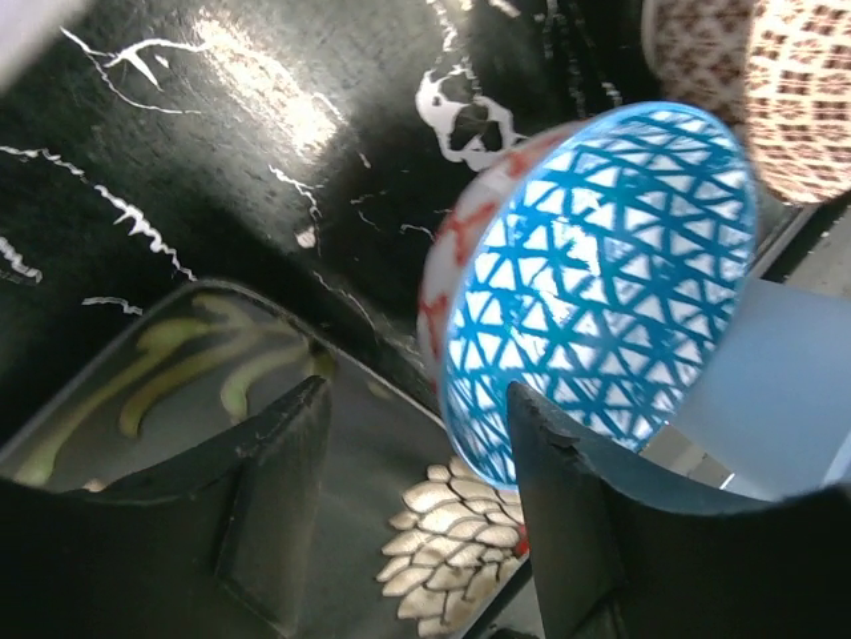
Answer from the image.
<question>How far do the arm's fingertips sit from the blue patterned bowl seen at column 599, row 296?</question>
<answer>Something like 86 millimeters.</answer>
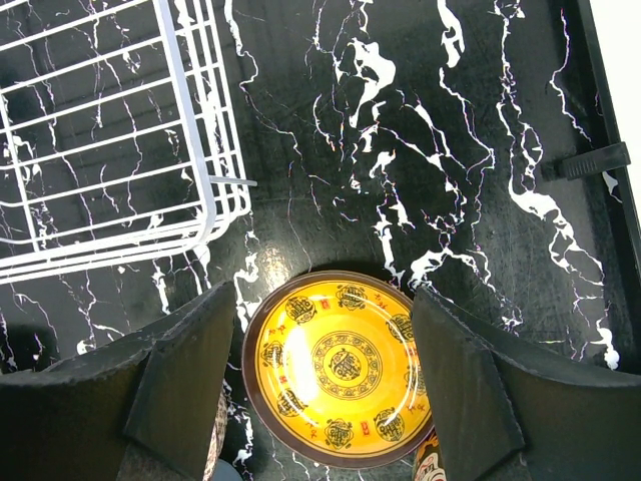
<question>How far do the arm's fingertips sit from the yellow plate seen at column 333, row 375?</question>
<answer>Something like 170 millimeters.</answer>
